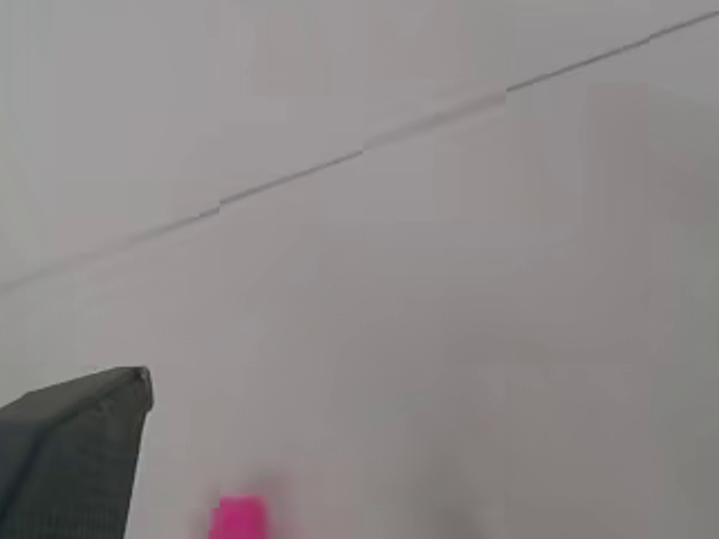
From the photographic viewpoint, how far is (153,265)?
0.720ft

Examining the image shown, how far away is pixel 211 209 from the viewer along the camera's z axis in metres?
0.23

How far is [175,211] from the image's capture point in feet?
0.75

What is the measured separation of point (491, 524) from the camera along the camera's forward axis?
0.532 ft
